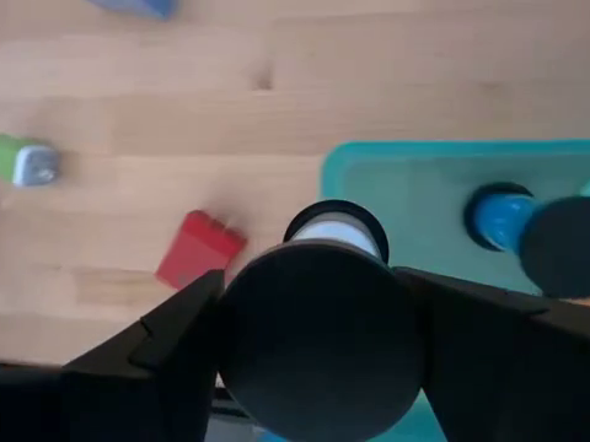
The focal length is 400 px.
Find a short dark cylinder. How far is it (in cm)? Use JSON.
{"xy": [322, 325], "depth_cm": 8.5}
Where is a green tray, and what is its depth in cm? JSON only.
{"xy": [423, 195], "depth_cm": 27.9}
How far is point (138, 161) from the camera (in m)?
0.315
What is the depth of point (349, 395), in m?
0.085
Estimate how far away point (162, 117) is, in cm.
30.6
